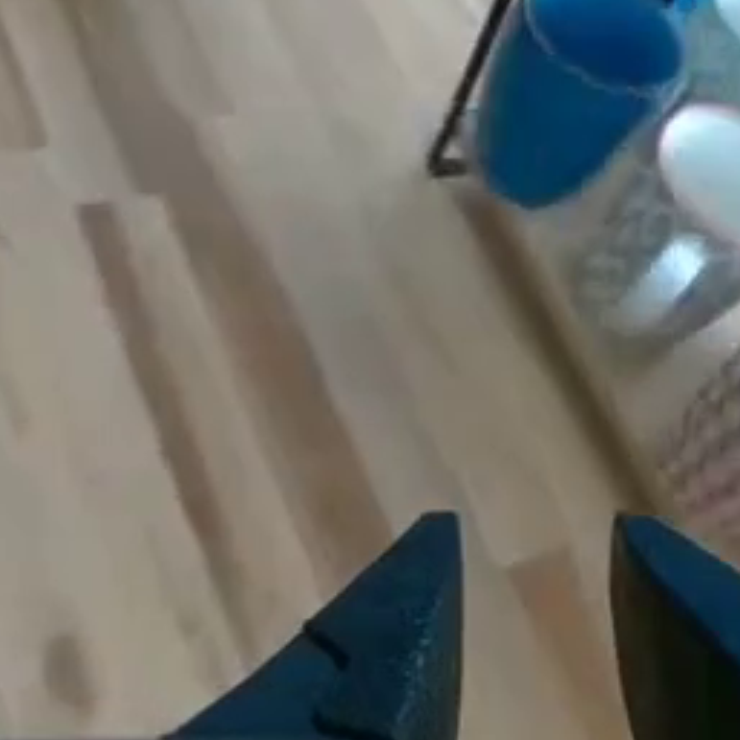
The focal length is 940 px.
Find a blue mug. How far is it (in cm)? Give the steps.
Location: (542, 154)
Edges: (496, 50), (638, 126)
Size in the image = sqrt((638 - 496)**2 + (126 - 50)**2) = 161 px
Physical size ~ 7.8 cm
Distance = focal length * physical size / size in the image = 940 * 7.8 / 161 = 45.5 cm
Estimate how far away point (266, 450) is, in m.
0.44
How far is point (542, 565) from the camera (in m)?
0.47
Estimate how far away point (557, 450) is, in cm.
50.1
